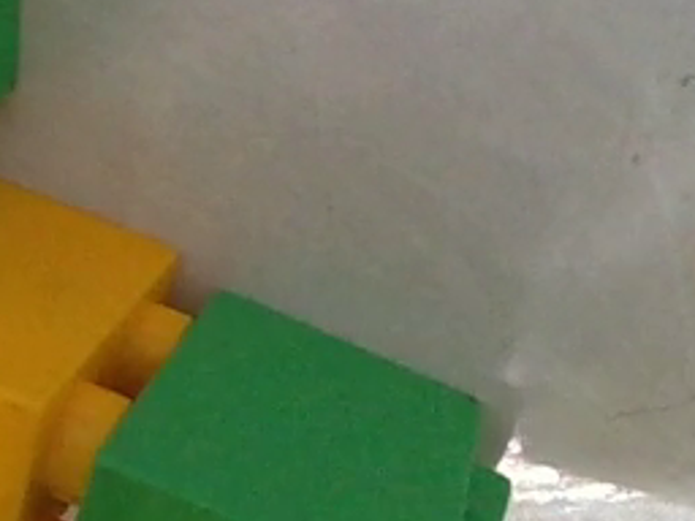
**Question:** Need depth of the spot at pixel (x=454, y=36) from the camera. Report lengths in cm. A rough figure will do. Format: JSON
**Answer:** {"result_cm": 9}

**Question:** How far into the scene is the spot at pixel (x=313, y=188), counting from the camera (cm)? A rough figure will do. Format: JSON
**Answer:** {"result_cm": 10}

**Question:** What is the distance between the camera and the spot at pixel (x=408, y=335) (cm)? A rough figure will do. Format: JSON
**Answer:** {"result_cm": 11}

